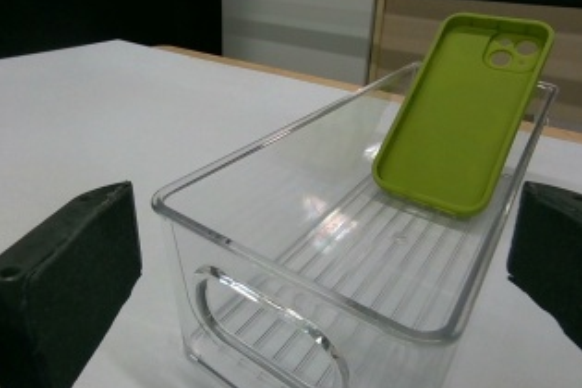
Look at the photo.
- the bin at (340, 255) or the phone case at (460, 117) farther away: phone case
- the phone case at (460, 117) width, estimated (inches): 3.0
